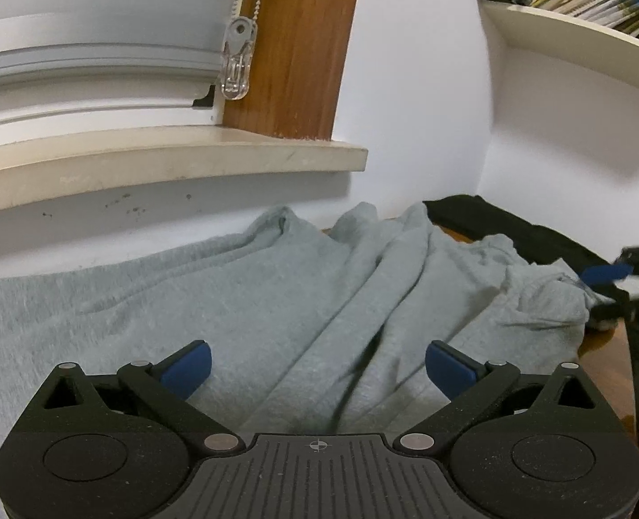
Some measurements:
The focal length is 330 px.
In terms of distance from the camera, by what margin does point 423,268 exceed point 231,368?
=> 16.7 cm.
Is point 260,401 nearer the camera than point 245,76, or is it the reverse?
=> Point 260,401.
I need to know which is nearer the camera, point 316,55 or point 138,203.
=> Point 138,203.
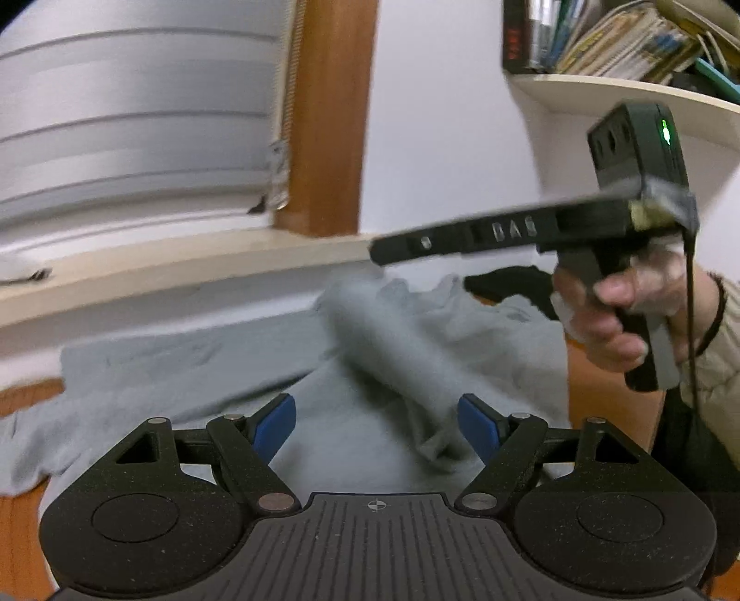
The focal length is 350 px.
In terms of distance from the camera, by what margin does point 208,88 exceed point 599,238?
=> 19.3 cm.
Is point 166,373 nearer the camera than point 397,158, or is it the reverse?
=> Point 166,373.
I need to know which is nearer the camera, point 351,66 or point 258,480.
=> Point 258,480.
